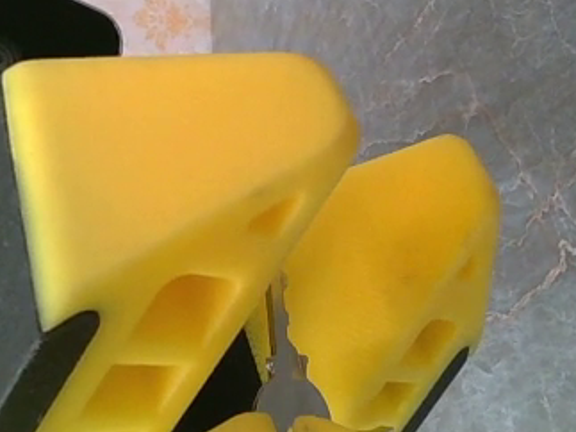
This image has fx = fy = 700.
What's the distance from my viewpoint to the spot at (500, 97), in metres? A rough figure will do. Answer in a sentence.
The spot at (500, 97) sits 0.24 m from the camera.
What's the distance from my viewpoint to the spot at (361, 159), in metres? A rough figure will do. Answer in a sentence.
The spot at (361, 159) sits 0.34 m from the camera.
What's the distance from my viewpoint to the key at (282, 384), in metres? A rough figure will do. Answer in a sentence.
The key at (282, 384) sits 0.11 m from the camera.
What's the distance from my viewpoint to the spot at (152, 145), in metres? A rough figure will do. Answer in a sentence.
The spot at (152, 145) sits 0.08 m from the camera.
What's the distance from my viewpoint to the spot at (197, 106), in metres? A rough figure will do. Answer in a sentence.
The spot at (197, 106) sits 0.08 m from the camera.
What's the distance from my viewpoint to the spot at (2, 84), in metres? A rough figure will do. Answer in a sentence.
The spot at (2, 84) sits 0.08 m from the camera.
